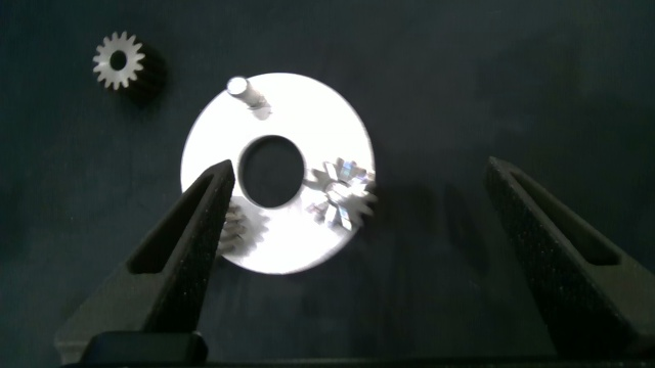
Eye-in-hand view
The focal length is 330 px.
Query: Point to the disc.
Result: (318, 112)
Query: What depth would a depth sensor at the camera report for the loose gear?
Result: 249 millimetres
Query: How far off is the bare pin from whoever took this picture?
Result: 208 millimetres
